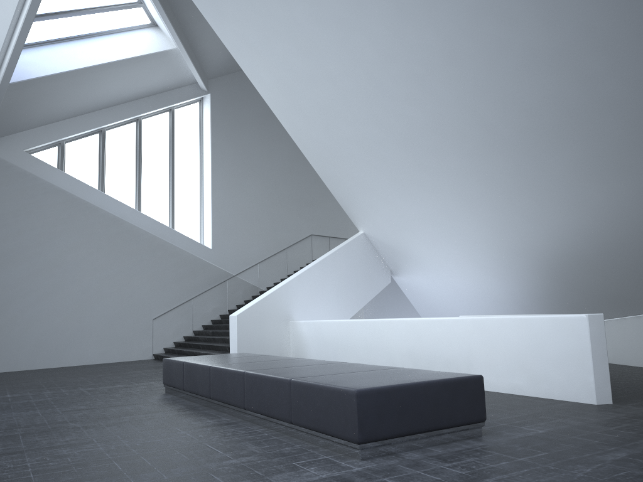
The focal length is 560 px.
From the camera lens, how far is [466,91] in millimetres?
8861

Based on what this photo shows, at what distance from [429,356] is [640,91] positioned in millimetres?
4989

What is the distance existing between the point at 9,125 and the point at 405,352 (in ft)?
40.7

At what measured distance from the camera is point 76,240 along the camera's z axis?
16509mm

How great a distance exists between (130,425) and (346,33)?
7112 mm

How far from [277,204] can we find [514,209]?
521 inches

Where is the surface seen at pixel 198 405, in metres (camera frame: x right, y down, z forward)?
(-1.73, 2.31, 7.82)

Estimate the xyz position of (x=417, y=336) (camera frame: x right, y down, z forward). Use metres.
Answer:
(1.66, 1.64, 9.60)

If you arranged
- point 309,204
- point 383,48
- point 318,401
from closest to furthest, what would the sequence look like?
1. point 318,401
2. point 383,48
3. point 309,204

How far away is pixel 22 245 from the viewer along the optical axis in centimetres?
1539

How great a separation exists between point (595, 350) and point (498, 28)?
4345 mm

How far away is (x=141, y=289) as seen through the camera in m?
17.9

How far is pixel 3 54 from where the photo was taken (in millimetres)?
12984

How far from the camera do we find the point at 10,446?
554cm

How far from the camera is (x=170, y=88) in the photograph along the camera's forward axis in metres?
19.5

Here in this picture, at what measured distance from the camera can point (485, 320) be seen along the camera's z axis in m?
8.30

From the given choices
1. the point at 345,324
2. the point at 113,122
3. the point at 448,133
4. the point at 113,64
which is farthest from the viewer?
the point at 113,122

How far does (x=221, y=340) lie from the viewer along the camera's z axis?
15767 millimetres

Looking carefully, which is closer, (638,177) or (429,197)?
(638,177)

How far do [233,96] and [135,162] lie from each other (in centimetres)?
496

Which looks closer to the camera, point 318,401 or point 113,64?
point 318,401

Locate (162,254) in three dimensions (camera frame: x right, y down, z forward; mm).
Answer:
(-5283, 450, 18554)

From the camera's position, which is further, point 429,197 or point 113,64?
point 113,64
